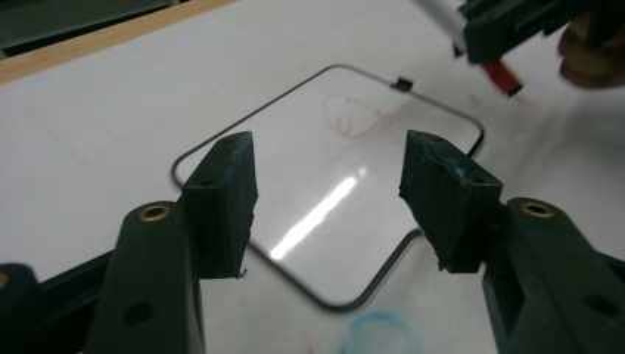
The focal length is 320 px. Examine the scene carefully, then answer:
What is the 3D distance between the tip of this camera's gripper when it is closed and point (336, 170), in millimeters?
122

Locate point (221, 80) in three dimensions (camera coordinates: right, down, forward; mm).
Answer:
(-88, -94, 310)

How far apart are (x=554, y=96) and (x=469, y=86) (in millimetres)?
82

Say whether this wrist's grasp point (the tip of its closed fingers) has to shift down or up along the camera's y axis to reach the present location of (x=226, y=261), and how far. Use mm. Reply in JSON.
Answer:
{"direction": "down", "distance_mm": 26}

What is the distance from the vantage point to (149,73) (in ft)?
1.03

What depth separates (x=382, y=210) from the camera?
206 millimetres

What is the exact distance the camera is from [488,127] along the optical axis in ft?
0.90

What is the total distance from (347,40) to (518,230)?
35.7 cm

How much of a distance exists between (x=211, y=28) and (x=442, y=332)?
395mm

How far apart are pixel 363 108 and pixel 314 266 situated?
0.16 meters

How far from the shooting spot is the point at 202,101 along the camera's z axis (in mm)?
287

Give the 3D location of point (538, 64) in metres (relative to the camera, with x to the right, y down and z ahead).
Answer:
(0.253, -0.127, 0.355)

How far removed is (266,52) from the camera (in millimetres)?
352

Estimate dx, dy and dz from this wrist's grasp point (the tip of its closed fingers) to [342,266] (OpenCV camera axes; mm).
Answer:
(12, 54, 71)

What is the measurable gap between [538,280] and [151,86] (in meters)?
0.33

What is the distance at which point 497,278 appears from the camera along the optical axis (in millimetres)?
77

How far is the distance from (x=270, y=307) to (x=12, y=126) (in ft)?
0.85

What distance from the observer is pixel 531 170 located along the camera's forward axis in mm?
241

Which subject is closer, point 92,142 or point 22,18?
point 92,142

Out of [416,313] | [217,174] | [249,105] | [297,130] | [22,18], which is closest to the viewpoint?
[217,174]

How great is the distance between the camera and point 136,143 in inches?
9.68

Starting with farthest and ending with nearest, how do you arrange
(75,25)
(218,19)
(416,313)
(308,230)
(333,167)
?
1. (75,25)
2. (218,19)
3. (333,167)
4. (308,230)
5. (416,313)

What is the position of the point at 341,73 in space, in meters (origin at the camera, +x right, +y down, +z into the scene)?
(0.029, -0.105, 0.322)

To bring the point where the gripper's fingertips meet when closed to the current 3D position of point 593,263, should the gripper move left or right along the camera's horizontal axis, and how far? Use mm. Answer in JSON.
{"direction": "right", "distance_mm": 47}

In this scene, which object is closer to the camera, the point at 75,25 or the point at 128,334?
the point at 128,334

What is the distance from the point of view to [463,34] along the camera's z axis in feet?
0.53

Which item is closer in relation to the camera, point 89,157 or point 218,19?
point 89,157
